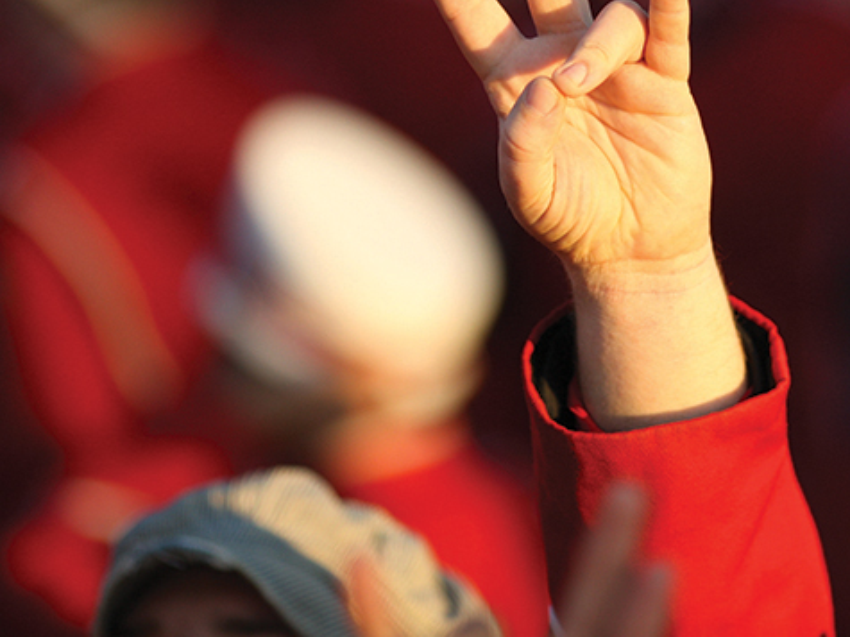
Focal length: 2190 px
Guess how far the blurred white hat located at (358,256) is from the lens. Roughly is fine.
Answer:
1.5 meters.
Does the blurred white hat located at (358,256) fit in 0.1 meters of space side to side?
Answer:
no
